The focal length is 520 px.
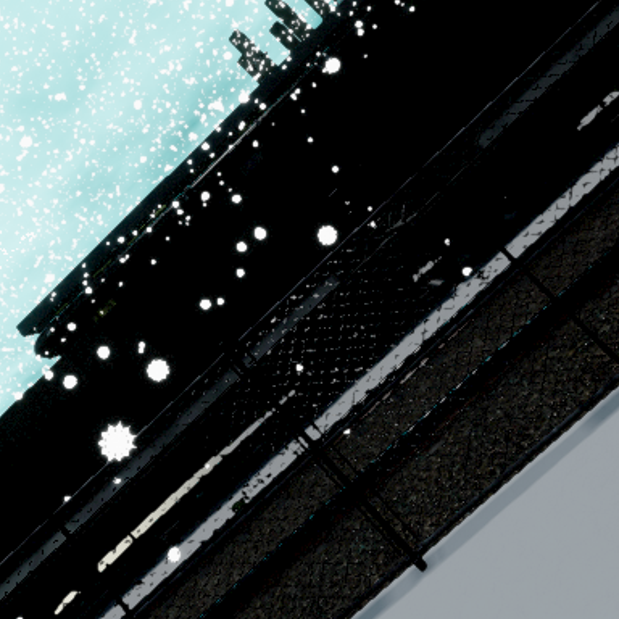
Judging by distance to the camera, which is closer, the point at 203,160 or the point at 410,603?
the point at 410,603

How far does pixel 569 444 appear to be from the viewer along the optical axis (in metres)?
4.25

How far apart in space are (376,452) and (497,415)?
180 cm

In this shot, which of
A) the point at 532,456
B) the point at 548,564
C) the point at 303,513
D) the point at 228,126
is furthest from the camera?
the point at 228,126

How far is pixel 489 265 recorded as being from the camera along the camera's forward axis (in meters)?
9.14

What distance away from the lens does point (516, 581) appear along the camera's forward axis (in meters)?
3.58

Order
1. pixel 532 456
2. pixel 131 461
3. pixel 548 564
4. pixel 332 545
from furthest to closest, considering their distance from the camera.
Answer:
pixel 131 461, pixel 332 545, pixel 532 456, pixel 548 564

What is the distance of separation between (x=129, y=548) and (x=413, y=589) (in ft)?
33.6

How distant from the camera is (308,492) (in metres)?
7.05

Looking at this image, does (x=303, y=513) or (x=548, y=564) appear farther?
(x=303, y=513)

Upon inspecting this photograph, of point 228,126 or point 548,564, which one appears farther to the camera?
point 228,126

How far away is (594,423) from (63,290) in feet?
88.9

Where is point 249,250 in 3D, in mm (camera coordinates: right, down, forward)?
(-1189, -1143, 9514)

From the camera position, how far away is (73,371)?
32.0 ft

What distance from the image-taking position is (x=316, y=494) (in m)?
6.80

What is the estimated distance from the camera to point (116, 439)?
2.64m

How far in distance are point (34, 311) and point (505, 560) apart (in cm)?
2804

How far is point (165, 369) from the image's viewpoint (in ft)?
10.1

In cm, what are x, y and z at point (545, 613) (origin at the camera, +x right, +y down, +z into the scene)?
(121, 158, 324)

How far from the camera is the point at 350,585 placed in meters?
4.75

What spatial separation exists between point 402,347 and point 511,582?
5.72m

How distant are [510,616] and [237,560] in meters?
4.40

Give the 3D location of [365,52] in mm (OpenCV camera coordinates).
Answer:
(1961, -9520, 18353)
